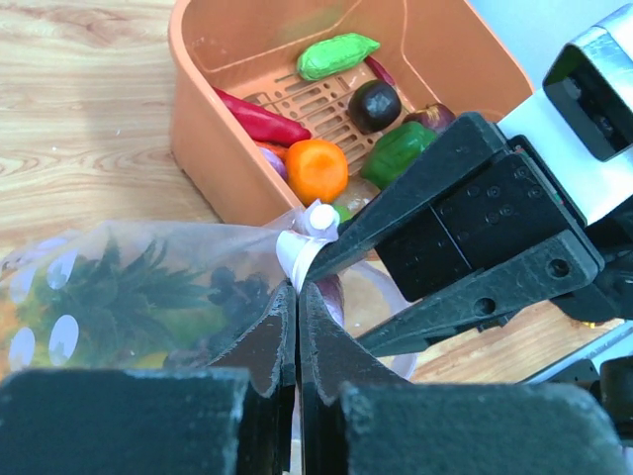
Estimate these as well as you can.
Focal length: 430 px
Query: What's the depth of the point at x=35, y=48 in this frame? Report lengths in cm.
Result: 44.0 cm.
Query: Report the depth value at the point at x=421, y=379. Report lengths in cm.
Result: 49.6 cm.
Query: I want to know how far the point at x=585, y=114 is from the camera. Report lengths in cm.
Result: 16.6 cm.
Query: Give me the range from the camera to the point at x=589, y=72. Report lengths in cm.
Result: 14.8 cm.
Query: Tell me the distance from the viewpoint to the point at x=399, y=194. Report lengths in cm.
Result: 19.6 cm.
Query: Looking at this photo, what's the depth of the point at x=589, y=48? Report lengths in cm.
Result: 14.4 cm.
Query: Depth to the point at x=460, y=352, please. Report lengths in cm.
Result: 53.3 cm.
